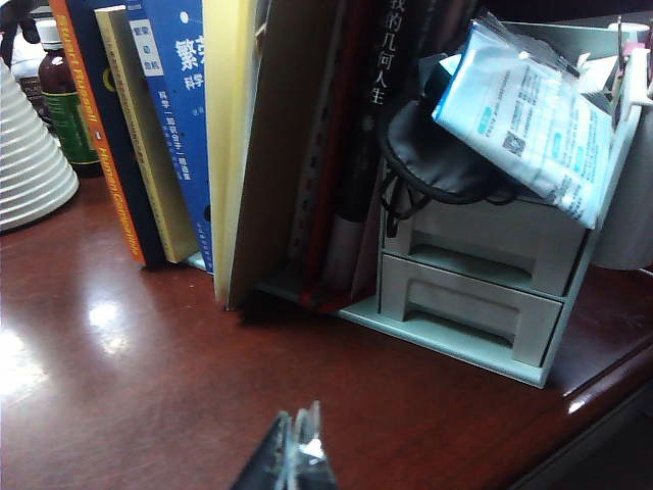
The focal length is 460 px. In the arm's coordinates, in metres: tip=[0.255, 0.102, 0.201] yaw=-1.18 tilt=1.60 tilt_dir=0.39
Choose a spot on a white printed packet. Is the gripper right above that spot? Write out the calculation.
White printed packet: pixel (530, 117)
Spot straight below the gripper: below the image
Gap right in the image ≈ 0.106 m
Gap up in the image ≈ 0.177 m
Image right, in the arm's axes = (cos(yaw), sin(yaw)) = (cos(-1.18), sin(-1.18)) = (0.381, -0.925)
Image up, in the arm's axes = (-sin(yaw), cos(yaw)) = (0.925, 0.381)
Move = gap right * image right + gap up * image up = 0.106 * (0.381, -0.925) + 0.177 * (0.925, 0.381) = (0.204, -0.031) m
Target = tip + move = (0.255, 0.102) + (0.204, -0.031) = (0.459, 0.071) m
Length of the move = sqrt(0.204^2 + (-0.031)^2) = 0.206 m
Lined up (within 0.02 m)? 0.206 >= 0.02, so no
